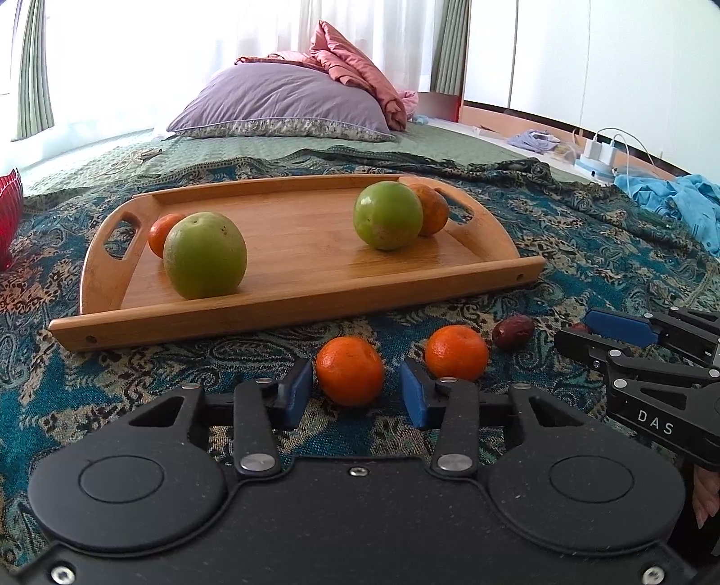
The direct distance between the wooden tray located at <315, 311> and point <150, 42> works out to 1717 millimetres.
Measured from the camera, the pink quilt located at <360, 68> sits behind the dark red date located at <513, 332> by 791 millimetres.
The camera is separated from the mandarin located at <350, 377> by 147 millimetres.
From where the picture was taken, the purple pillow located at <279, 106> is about 848 millimetres away.
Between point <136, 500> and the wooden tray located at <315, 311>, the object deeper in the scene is the wooden tray located at <315, 311>.
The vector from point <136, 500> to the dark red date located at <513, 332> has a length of 205 millimetres.
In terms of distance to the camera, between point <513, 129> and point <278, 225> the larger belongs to point <513, 129>.
